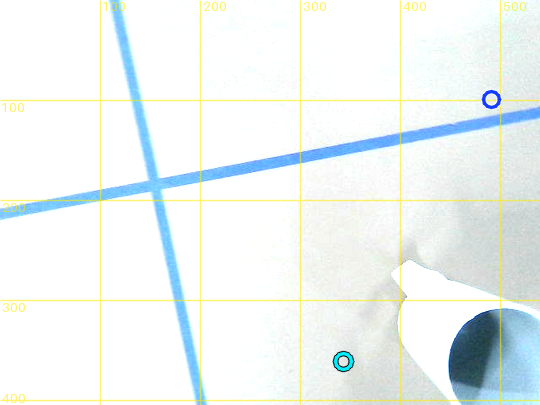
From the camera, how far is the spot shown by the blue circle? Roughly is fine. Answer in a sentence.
In this image, the depth of the spot shown by the blue circle is roughly 359mm.

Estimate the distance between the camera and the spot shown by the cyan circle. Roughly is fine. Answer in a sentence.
The camera's distance to the spot shown by the cyan circle comes out to 359mm.

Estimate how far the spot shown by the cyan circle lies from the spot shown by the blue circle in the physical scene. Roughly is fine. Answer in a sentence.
The straight-line distance between the spot shown by the blue circle and the spot shown by the cyan circle is 276mm.

